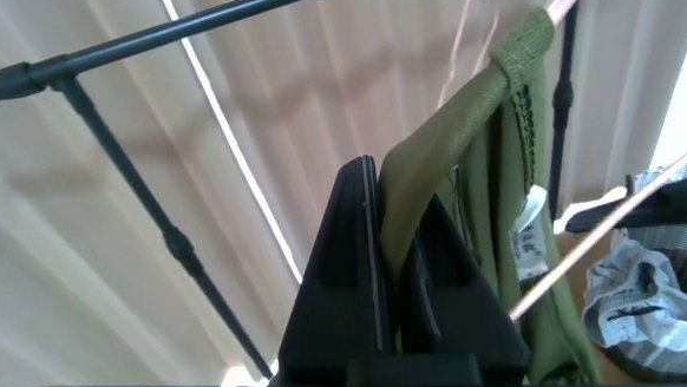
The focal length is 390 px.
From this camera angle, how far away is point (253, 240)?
87.7 cm

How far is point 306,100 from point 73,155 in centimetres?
41.9

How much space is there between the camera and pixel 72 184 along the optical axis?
27.06 inches

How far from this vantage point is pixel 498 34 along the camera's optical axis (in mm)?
830

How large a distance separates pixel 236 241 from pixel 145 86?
14.96 inches

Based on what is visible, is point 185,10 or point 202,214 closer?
point 185,10

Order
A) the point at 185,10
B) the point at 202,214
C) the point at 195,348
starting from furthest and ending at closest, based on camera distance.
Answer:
the point at 195,348 > the point at 202,214 > the point at 185,10

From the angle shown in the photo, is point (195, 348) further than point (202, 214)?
Yes

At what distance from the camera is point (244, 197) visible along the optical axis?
81.1cm

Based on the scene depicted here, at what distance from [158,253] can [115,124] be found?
0.292 m

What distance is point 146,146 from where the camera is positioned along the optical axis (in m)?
0.701

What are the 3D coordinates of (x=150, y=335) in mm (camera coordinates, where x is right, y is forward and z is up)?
(-470, 940, -347)

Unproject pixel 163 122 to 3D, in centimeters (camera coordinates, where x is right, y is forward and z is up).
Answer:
(-31.9, 68.1, 12.7)

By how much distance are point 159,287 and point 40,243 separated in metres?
0.244

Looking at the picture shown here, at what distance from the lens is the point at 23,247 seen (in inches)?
28.18

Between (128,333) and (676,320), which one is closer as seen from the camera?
(676,320)

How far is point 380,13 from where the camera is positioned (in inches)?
27.86

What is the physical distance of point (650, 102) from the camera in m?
1.127

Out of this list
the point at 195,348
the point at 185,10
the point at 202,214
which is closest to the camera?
the point at 185,10

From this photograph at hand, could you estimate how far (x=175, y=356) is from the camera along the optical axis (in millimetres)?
1012

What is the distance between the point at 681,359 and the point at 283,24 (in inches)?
36.70

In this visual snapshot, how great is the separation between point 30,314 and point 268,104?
663 millimetres

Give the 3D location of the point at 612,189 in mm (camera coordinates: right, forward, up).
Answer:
(935, 1299, 14)
